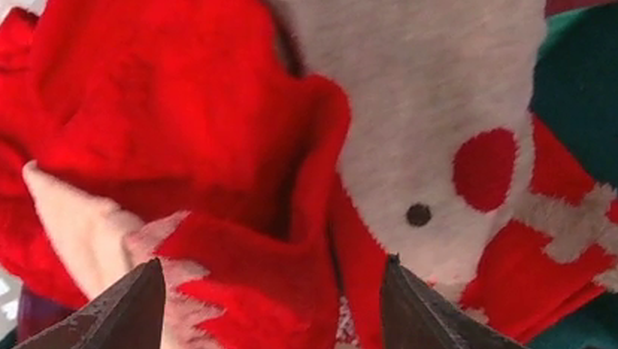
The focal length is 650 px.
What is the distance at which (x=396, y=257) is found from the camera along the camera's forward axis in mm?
153

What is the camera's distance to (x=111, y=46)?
6.72 inches

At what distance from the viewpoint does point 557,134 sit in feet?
0.607

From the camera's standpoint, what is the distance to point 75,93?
0.179 metres

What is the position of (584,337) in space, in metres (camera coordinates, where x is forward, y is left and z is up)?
(0.170, -0.072, -0.043)

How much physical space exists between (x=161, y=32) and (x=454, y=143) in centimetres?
7.9

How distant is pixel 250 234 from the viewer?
16.1 centimetres

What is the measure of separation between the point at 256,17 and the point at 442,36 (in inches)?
1.82

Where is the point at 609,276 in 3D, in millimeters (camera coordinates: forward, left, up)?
(160, -74, -25)

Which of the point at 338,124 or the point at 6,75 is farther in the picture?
the point at 6,75

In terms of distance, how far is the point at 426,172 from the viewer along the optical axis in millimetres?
168

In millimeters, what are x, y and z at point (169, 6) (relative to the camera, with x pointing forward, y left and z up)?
(161, 35, 42)

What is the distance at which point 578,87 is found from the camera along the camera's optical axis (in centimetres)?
18.7

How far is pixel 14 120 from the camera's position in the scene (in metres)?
0.223

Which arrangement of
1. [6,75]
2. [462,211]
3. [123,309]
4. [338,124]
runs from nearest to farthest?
[123,309]
[338,124]
[462,211]
[6,75]

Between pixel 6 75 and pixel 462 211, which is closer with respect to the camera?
pixel 462 211

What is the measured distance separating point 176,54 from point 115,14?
23mm

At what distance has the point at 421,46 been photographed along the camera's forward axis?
161 mm

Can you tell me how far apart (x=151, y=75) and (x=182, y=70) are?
0.011m

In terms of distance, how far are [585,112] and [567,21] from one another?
0.088 feet

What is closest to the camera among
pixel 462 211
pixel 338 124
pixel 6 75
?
pixel 338 124
